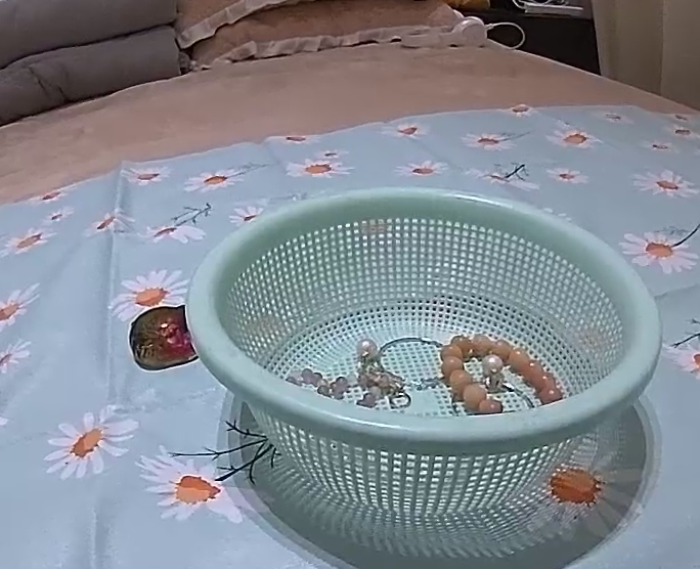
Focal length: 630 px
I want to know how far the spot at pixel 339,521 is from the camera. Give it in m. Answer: 0.248
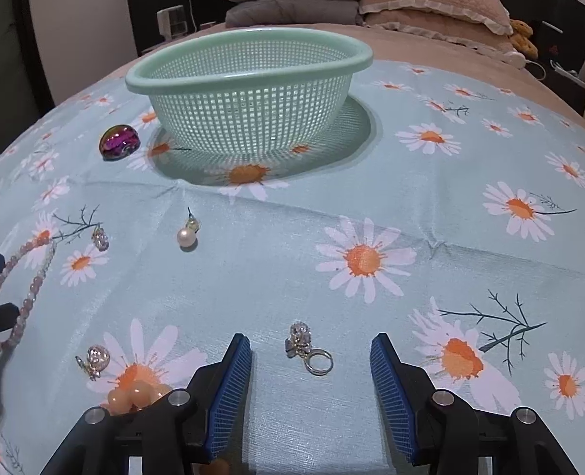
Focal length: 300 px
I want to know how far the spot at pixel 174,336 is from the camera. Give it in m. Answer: 0.127
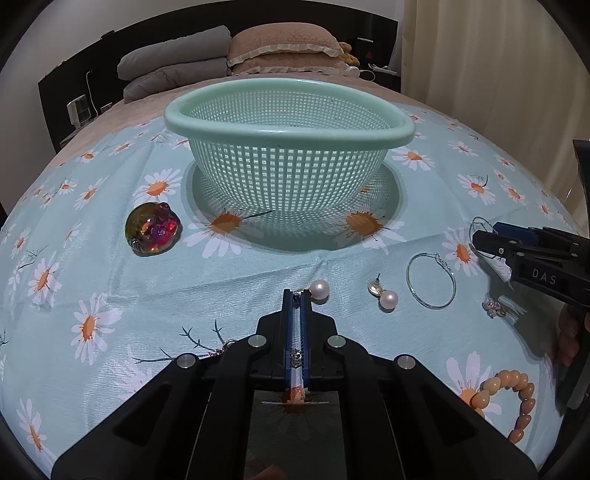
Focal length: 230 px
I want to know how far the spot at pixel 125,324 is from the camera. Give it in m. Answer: 0.105
